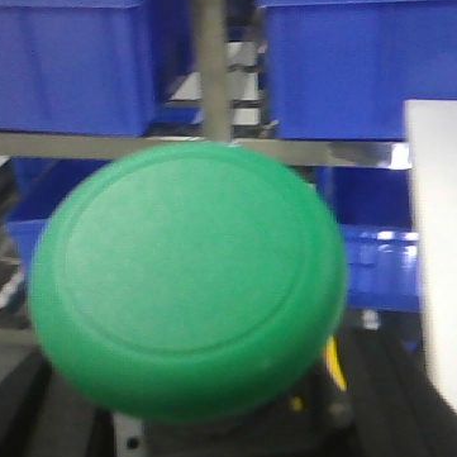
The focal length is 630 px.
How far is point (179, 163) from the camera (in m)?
0.094
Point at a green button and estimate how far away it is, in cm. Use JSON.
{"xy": [190, 274], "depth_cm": 8.3}
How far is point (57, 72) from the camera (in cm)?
74.6
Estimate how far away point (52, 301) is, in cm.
8.2
